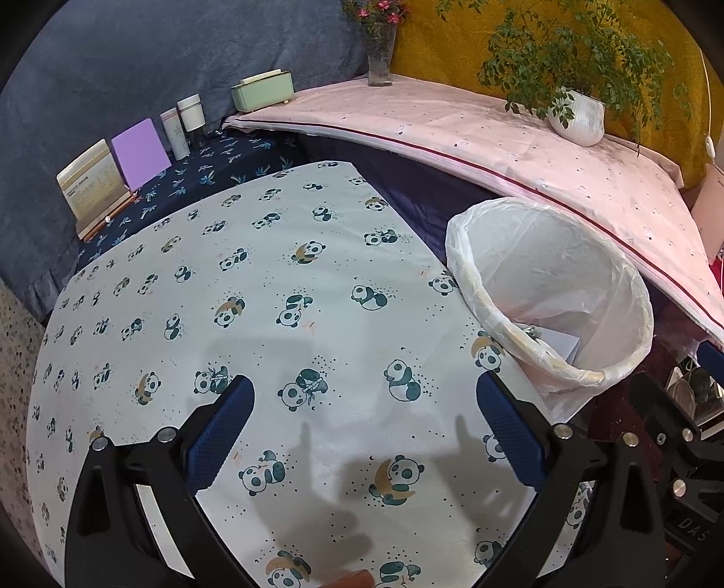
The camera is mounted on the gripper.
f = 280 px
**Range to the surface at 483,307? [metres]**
0.206

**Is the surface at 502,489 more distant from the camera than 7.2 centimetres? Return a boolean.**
True

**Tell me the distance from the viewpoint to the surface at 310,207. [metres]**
0.337

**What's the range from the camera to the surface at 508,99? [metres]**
0.456

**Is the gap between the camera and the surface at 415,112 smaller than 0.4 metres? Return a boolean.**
False

